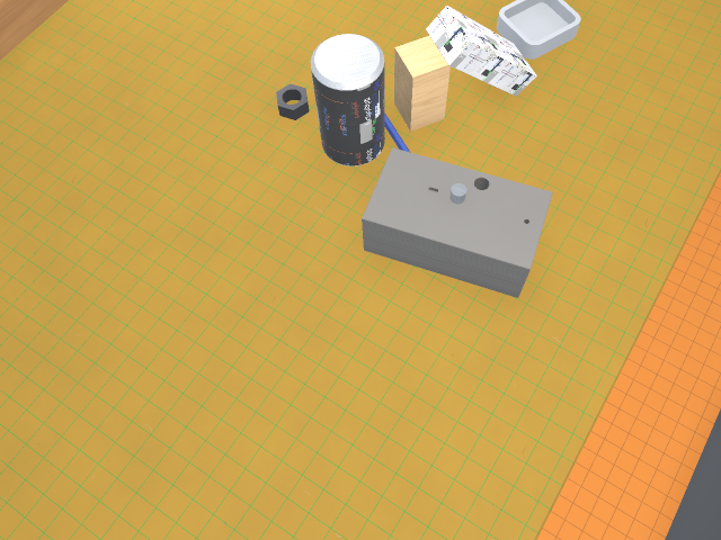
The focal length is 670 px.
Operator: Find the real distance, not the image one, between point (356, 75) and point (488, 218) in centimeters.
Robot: 17.0
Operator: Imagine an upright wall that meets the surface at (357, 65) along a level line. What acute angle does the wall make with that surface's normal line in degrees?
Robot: 0
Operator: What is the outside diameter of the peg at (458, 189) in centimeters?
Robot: 1.4
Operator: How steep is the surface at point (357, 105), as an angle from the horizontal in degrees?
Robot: 90
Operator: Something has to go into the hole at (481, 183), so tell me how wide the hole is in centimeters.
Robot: 1.4
